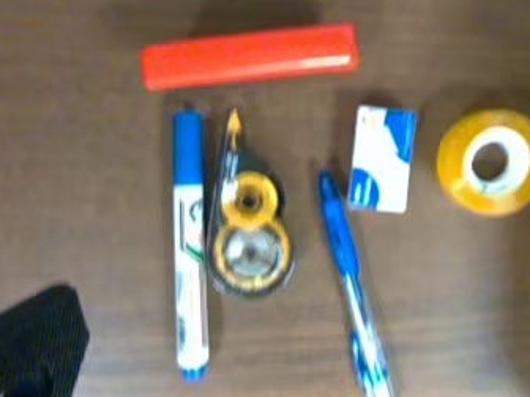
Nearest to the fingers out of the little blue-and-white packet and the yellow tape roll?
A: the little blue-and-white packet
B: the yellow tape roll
A
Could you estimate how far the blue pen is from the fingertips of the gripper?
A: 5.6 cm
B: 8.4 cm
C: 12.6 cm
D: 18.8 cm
D
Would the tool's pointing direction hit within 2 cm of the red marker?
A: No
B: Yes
A
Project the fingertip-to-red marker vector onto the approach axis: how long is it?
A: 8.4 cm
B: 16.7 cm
B
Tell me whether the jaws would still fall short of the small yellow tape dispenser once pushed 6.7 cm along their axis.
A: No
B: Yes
B
